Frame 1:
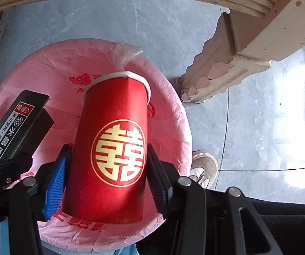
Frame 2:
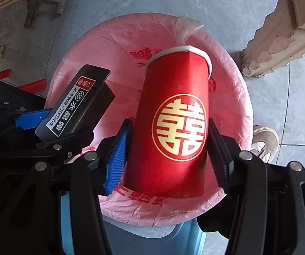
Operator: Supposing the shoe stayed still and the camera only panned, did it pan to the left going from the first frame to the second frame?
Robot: yes
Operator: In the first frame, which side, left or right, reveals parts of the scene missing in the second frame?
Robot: right
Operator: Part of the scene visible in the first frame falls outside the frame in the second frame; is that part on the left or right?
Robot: right
